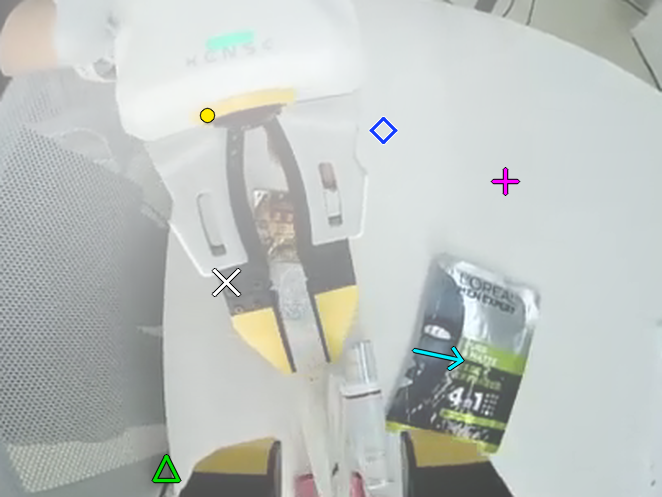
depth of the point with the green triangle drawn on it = 24.7 cm
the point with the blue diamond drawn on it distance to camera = 31.8 cm
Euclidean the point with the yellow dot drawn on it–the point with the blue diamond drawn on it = 27.3 cm
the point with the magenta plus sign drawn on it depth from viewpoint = 31.3 cm
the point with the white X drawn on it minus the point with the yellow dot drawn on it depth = 7.4 cm
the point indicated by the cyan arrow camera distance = 26.8 cm
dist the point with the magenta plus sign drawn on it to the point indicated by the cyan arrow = 18.2 cm
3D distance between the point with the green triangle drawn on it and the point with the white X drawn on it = 23.9 cm
